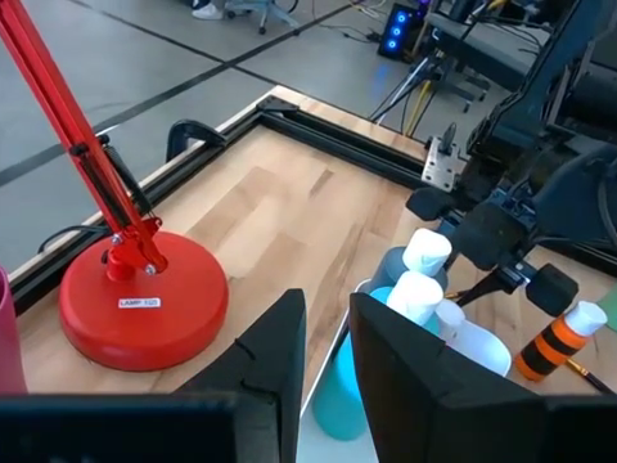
[request] I need to know which of pixel <120, 57> and pixel <312, 32> is farther from the camera.
A: pixel <120, 57> B: pixel <312, 32>
[reply] B
[request] Any idea how far pixel <120, 57> is from pixel <482, 112>?
A: 2.7 m B: 1.3 m C: 0.3 m D: 0.6 m
[reply] A
[request] Pixel <152, 216> and pixel <482, 112>: which one is nearer to the camera?
A: pixel <152, 216> B: pixel <482, 112>
[reply] A
[request] Looking at this photo, what's the depth of pixel <564, 211>?
A: 0.3 m B: 0.5 m
[reply] A
[request] Is pixel <183, 36> at a shallower depth than pixel <490, 243>?
A: No B: Yes
[reply] A
[request] I need the actual distance from pixel <183, 36> to pixel <312, 32>, not the on-screen one.
A: 1.4 m B: 2.2 m
[reply] A
